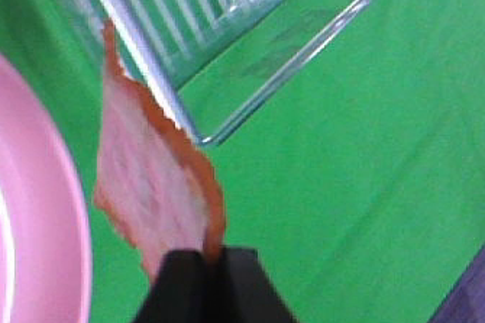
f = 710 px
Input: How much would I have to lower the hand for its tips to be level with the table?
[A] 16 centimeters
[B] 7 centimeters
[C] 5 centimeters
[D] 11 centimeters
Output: [A] 16 centimeters
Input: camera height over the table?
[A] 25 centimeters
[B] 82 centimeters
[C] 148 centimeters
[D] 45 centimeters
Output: [A] 25 centimeters
